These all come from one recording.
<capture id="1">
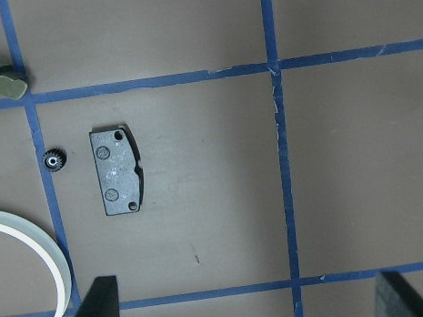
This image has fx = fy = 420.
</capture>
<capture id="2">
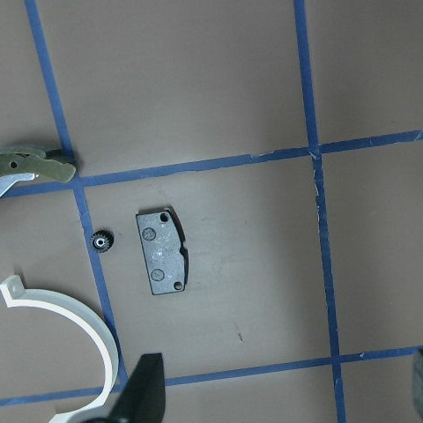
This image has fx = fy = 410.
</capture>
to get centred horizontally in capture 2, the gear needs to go right.
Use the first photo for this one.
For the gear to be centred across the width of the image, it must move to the right.
